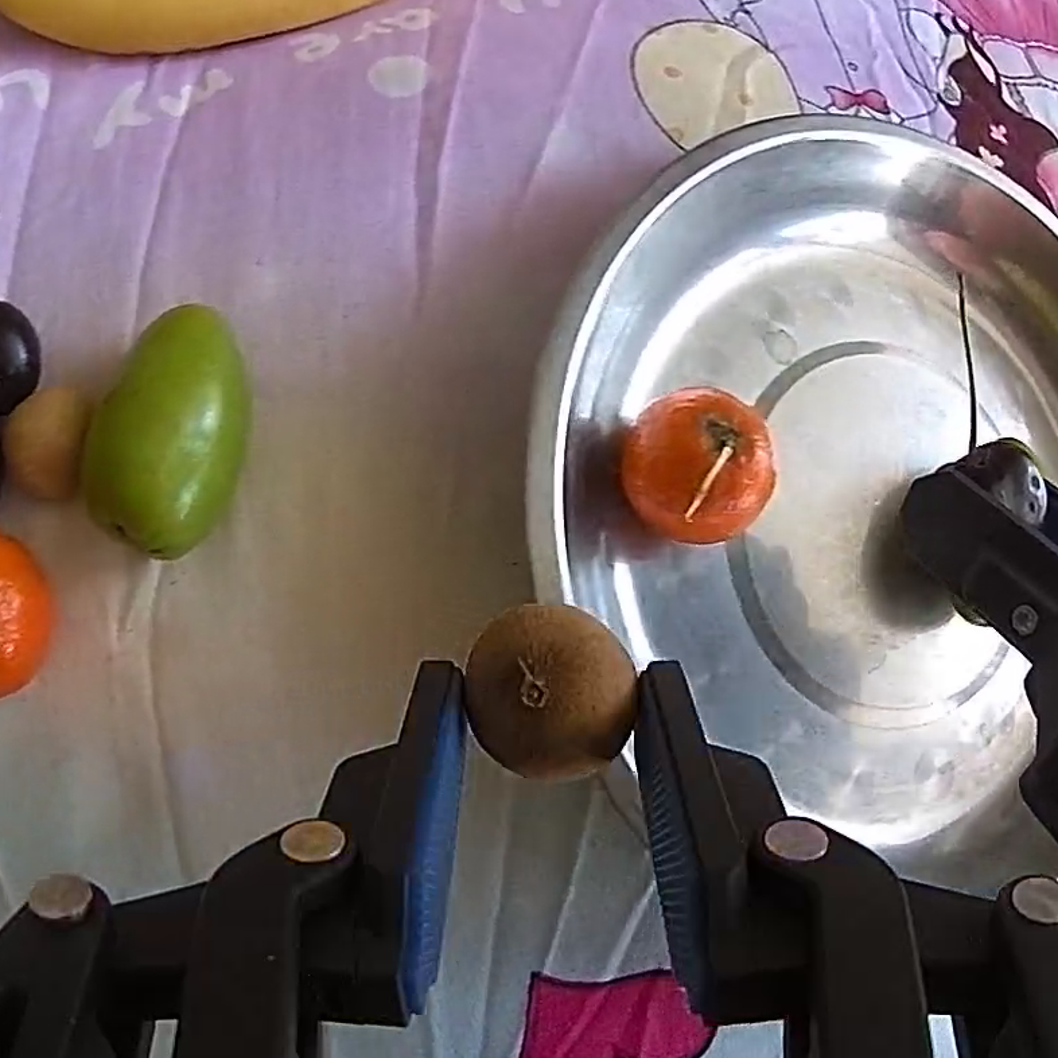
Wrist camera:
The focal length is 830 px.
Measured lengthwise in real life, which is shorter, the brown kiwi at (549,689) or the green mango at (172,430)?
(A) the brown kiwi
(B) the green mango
A
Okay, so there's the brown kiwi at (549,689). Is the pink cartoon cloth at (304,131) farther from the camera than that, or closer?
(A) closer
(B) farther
B
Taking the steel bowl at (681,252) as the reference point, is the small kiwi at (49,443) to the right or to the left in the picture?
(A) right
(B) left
B
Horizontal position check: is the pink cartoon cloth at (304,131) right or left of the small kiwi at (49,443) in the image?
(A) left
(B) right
B
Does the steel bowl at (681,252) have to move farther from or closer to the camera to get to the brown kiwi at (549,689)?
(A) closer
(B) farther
A
